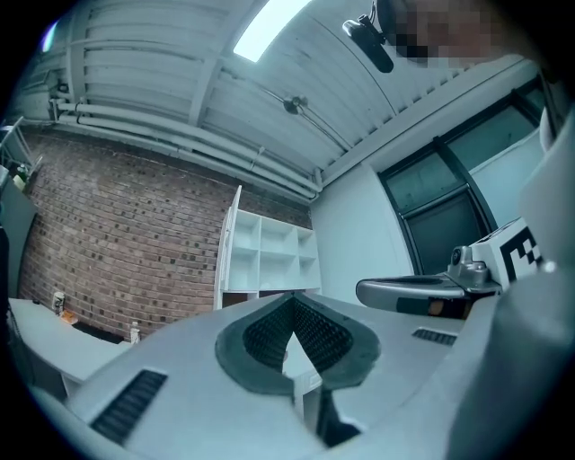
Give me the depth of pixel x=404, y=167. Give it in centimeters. 134.2 cm
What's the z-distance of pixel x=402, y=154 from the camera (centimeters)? 126.5 cm
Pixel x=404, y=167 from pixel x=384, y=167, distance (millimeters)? 262 mm
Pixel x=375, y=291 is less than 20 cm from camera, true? yep
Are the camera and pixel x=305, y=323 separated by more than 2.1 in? yep
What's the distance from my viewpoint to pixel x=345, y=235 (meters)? 1.556 m
